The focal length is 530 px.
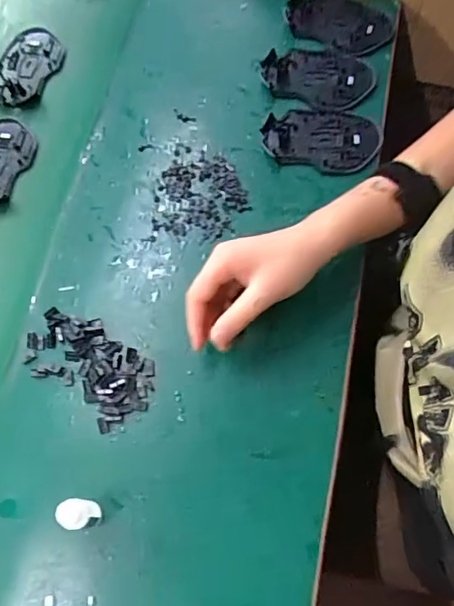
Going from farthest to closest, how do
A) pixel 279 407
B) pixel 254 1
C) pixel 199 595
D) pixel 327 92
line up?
pixel 254 1, pixel 327 92, pixel 279 407, pixel 199 595

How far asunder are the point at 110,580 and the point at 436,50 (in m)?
0.694

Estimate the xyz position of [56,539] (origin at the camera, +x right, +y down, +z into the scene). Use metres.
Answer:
(-0.138, 0.192, 0.416)

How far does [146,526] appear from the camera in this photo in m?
0.422

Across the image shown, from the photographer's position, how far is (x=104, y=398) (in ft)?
1.496

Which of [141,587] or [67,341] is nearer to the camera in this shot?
[141,587]

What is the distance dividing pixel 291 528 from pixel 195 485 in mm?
84

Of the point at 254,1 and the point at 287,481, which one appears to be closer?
the point at 287,481

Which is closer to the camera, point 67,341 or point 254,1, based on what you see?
point 67,341

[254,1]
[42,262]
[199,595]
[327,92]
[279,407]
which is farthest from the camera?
[254,1]

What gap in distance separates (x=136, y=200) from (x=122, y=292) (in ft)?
0.336

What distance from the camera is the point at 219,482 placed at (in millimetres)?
437

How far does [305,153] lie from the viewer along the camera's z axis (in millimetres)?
547

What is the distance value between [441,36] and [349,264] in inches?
14.78

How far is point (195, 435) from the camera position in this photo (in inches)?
17.78

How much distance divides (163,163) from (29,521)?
36.3 cm

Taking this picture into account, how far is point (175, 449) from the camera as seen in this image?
44.6cm

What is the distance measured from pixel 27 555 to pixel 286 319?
0.962 feet

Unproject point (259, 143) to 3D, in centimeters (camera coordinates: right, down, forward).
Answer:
(3.3, -16.4, 55.5)

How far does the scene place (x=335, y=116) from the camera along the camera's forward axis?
563mm

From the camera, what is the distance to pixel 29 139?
0.580m

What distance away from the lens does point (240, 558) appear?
41.3 cm

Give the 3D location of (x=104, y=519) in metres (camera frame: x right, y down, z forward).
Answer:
(-0.100, 0.177, 0.424)
